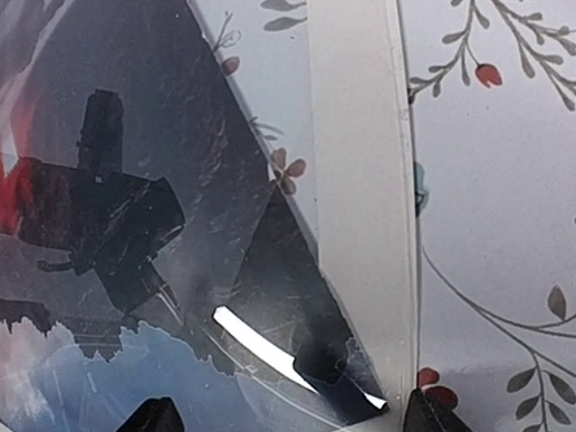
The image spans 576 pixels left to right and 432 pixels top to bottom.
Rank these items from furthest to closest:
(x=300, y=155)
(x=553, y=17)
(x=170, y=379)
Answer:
1. (x=170, y=379)
2. (x=300, y=155)
3. (x=553, y=17)

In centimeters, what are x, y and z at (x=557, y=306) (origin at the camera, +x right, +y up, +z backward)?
(5.7, -2.0, -8.1)

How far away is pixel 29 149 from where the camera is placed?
0.656 ft

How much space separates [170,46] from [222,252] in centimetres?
7.3

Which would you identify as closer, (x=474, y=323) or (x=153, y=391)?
(x=474, y=323)

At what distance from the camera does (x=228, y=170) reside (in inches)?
5.01

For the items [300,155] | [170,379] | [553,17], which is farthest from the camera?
[170,379]

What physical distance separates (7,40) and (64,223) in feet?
0.485

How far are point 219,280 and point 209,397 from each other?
0.040 metres

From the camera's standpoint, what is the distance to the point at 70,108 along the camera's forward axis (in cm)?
17.7

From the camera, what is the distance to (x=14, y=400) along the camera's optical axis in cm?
22.6

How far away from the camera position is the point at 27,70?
8.07 inches

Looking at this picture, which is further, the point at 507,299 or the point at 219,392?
the point at 219,392

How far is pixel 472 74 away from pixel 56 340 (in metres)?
0.203

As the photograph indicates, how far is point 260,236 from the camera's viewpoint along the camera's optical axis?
12.1 cm

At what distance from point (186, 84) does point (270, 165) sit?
4.4cm

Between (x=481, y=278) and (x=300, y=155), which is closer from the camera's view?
(x=481, y=278)

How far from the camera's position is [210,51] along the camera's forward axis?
130 millimetres

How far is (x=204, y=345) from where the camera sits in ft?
0.438

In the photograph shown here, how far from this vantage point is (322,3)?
0.361 feet

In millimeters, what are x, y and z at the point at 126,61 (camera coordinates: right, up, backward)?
(-62, 58, -154)

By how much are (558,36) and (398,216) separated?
5.6 cm

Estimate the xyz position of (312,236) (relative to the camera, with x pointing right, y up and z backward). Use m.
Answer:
(0.006, -0.005, -0.113)
